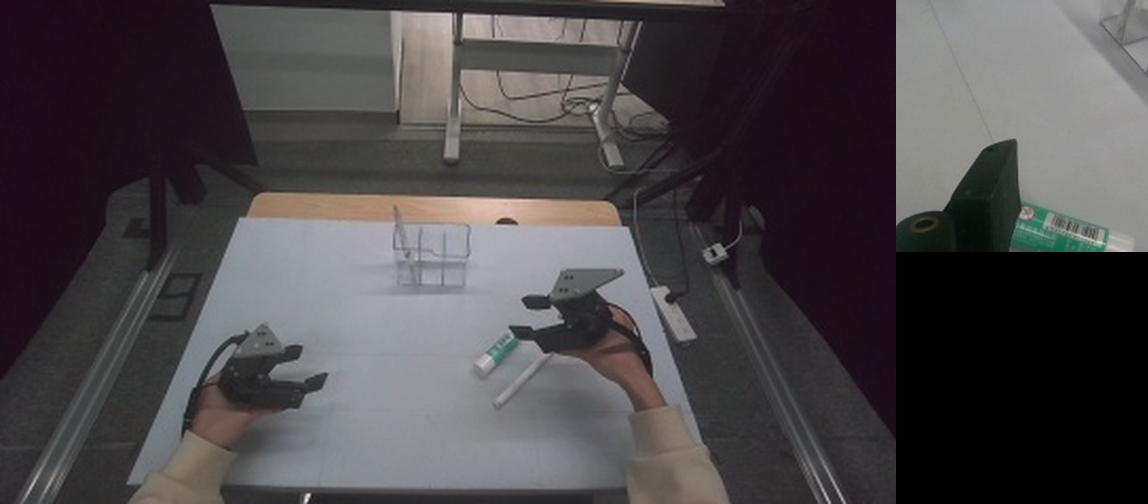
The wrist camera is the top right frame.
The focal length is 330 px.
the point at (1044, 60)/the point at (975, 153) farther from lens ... point at (1044, 60)
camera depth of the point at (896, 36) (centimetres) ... 31.9
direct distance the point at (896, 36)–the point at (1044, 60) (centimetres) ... 13.7
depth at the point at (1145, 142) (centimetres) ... 23.2
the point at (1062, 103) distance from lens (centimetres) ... 25.9
